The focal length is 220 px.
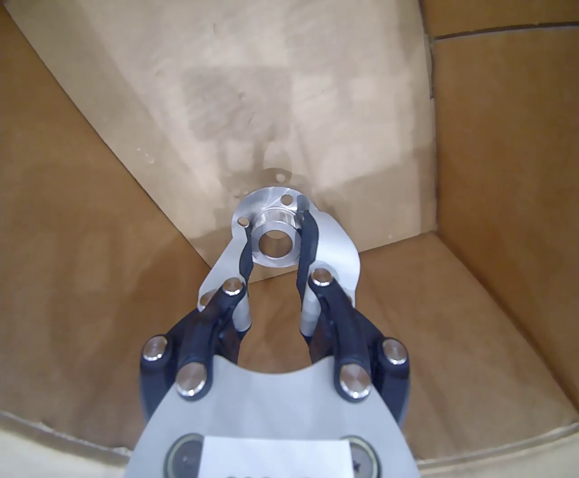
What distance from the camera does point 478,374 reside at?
0.108 m

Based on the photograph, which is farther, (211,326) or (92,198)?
(92,198)

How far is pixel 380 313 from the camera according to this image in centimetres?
15.7

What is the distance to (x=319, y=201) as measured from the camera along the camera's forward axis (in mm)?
174

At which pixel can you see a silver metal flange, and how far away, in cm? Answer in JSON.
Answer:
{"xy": [267, 199], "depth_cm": 13.4}

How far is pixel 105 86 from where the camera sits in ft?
0.412

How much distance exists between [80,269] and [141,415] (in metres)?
0.089

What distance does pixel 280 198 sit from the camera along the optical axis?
134 mm

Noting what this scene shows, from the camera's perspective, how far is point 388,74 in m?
0.122

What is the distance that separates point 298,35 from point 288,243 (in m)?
0.118

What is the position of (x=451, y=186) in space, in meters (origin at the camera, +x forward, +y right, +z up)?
(0.146, 0.119, 0.031)

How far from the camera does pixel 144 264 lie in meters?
0.151

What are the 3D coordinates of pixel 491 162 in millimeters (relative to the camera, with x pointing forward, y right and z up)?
(104, 108, 36)

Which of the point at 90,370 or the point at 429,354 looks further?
the point at 429,354

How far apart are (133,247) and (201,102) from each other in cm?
10.8

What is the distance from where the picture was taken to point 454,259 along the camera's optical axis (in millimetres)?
164

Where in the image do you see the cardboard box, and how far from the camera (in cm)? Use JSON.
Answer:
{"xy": [91, 203], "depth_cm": 12.8}

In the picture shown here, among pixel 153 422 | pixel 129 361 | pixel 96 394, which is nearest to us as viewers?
pixel 153 422

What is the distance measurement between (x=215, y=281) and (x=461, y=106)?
157 millimetres
